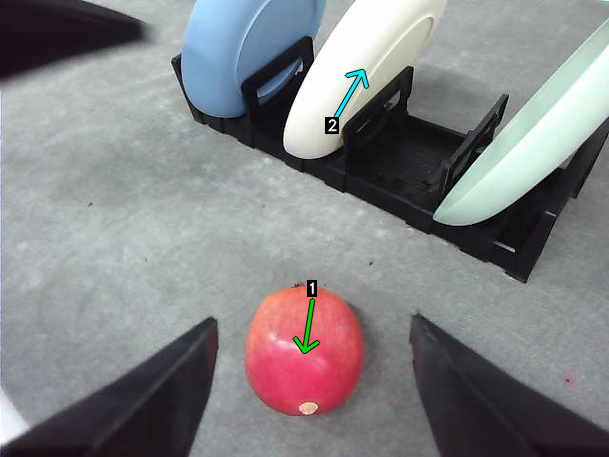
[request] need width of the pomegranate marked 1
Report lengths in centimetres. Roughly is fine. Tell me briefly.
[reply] The width of the pomegranate marked 1 is 7 centimeters.
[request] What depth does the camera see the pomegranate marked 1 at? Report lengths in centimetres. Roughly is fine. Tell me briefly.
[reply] The pomegranate marked 1 lies at roughly 25 centimeters from the camera.
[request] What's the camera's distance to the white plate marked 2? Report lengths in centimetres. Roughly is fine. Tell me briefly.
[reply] The white plate marked 2 is at a depth of 30 centimeters.
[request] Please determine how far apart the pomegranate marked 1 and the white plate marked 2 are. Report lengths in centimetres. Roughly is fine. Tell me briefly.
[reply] The estimated distance from the white plate marked 2 to the pomegranate marked 1 is 19 centimeters.
